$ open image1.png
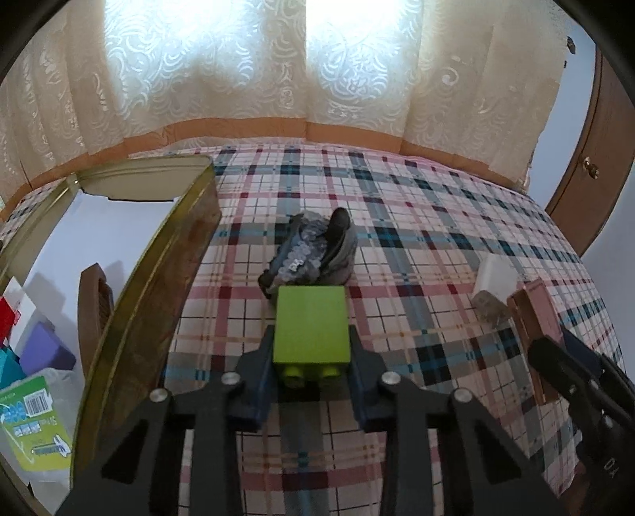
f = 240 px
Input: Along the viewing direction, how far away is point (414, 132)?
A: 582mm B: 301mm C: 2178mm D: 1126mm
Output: B
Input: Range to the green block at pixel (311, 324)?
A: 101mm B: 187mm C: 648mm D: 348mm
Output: A
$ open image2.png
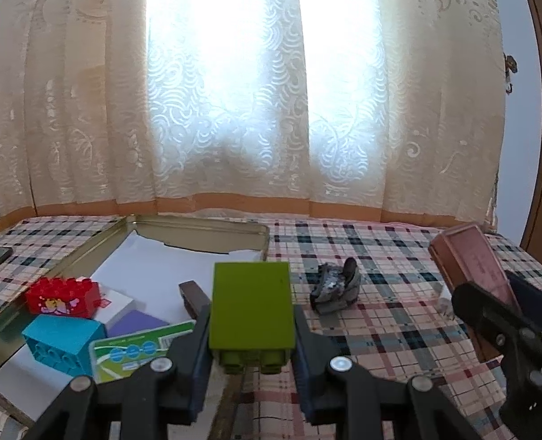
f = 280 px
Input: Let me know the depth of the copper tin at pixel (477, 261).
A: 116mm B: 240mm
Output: A
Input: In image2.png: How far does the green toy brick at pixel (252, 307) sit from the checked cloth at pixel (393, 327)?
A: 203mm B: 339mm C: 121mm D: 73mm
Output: A
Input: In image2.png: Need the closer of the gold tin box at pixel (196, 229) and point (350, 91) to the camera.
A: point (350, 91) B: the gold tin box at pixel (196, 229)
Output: B
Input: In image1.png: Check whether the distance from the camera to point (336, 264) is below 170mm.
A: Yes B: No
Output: A
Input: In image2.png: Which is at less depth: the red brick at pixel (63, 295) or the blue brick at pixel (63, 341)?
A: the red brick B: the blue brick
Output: B
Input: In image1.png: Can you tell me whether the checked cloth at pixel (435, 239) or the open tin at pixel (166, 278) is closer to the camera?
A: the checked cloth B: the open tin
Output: B
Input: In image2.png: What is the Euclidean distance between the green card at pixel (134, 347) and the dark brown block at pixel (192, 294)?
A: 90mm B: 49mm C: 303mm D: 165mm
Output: A
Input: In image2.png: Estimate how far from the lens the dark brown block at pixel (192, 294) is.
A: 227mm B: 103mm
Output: A
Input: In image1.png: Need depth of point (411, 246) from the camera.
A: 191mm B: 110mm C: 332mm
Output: A
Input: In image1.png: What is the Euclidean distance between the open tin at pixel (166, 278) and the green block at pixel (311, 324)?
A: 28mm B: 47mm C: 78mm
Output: C
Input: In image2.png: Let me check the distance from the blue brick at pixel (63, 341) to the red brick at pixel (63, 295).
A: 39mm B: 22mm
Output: A
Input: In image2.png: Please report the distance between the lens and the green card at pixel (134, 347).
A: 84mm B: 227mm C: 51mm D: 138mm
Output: D
